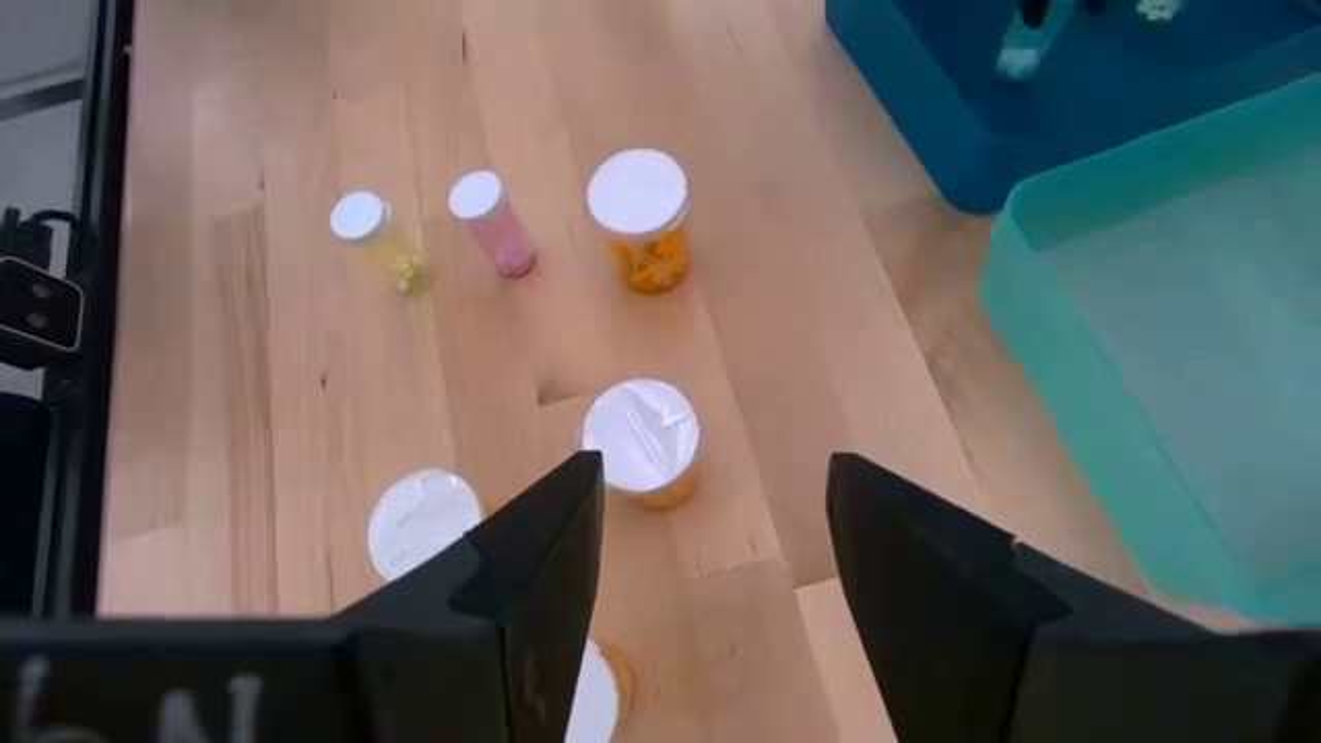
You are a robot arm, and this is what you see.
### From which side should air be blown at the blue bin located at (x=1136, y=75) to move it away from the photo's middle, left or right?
left

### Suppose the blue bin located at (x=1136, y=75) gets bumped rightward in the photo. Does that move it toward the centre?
no

